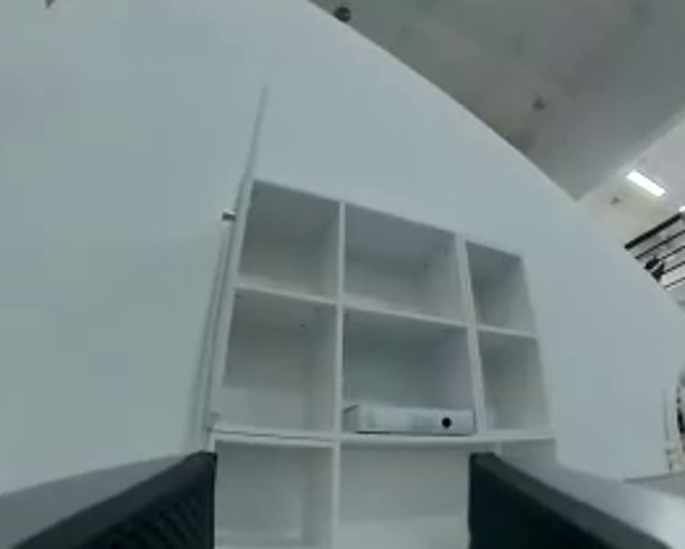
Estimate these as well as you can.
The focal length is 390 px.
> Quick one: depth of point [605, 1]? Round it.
approximately 152 inches
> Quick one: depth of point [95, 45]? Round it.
approximately 52 inches
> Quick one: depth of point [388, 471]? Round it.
approximately 43 inches
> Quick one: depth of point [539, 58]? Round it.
approximately 189 inches
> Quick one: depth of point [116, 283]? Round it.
approximately 40 inches
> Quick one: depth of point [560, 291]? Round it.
approximately 70 inches
